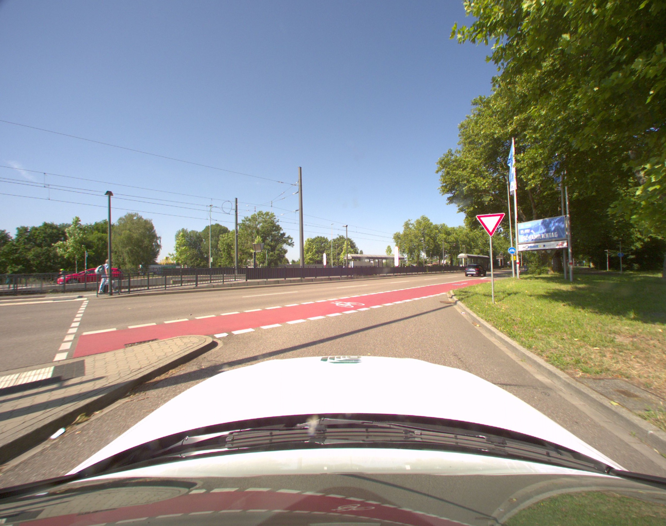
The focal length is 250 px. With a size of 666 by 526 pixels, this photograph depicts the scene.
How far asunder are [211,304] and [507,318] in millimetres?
9526

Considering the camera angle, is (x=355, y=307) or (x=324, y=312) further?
(x=355, y=307)

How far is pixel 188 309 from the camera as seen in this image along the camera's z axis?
8317 millimetres

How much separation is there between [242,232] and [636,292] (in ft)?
208

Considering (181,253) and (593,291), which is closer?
(593,291)

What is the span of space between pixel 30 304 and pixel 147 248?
56.4m

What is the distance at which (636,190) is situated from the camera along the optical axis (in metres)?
3.78

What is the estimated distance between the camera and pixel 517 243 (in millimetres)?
19112

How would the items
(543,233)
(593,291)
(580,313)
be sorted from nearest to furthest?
(580,313)
(593,291)
(543,233)

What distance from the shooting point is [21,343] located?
15.4 ft

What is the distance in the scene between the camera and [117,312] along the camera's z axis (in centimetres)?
773

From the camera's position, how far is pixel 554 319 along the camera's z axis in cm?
581

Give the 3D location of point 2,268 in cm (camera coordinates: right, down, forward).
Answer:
(-6388, 124, 4755)

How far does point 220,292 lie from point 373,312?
30.6 ft

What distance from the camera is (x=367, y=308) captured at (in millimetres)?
8731

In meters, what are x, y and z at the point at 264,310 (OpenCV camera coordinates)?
(-2.40, 1.59, 8.12)

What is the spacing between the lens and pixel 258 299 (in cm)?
1057

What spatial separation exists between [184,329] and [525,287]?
14.2 m

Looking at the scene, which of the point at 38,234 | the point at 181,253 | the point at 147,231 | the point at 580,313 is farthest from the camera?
the point at 147,231

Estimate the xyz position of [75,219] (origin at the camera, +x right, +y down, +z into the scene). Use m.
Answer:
(-33.85, -5.31, 32.23)

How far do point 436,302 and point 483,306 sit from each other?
87.9 inches

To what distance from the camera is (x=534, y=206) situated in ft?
82.6

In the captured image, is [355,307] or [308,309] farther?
[355,307]
